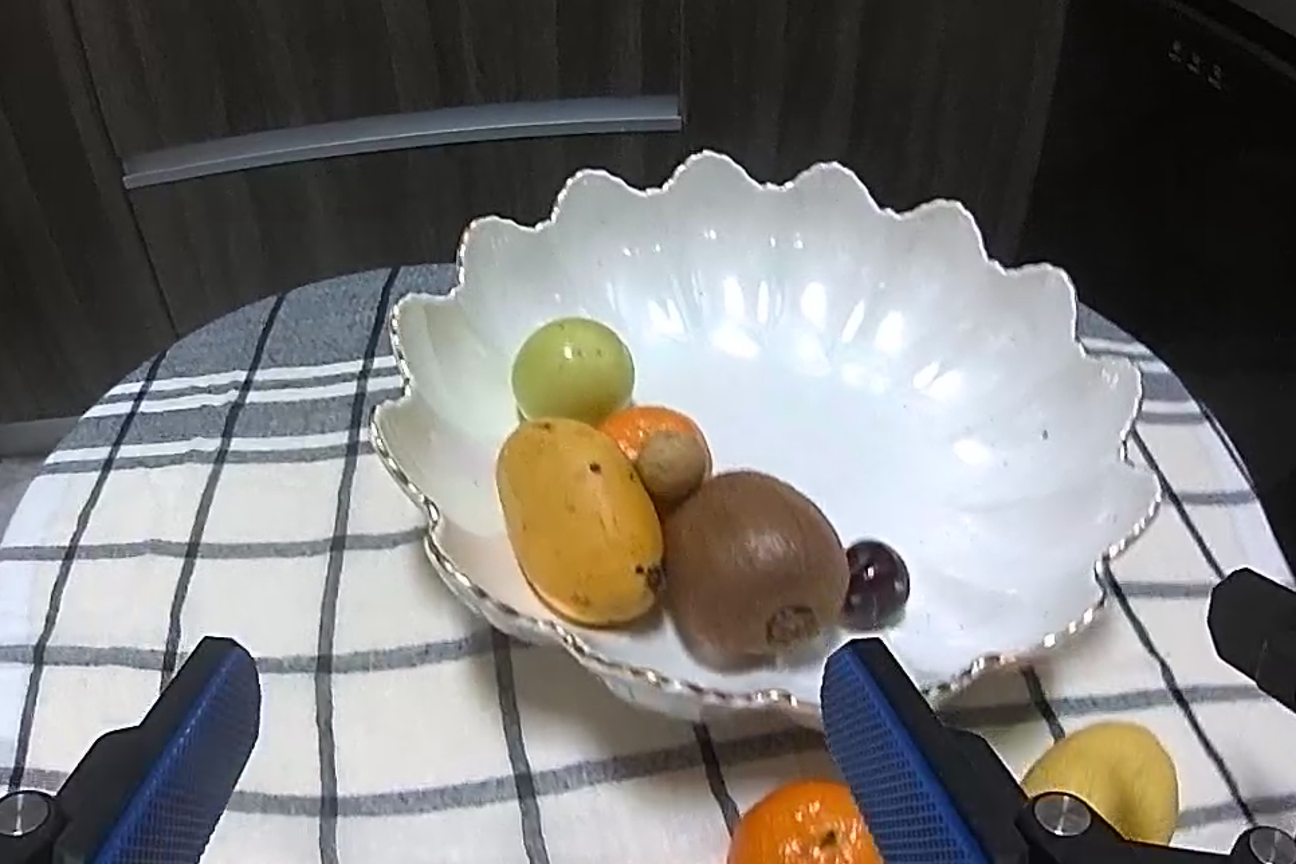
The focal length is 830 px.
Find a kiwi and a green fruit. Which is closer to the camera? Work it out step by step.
Kiwi: pixel (753, 566), depth ~ 23.2 cm
Green fruit: pixel (572, 369), depth ~ 30.9 cm
Depths: 23.2 < 30.9
Closer: kiwi
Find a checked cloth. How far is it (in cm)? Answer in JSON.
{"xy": [281, 588], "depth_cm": 29.9}
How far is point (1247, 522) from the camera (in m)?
0.278
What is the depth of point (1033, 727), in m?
0.232
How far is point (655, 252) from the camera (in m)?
0.381
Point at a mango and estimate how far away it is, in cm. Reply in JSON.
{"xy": [578, 518], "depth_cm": 24.9}
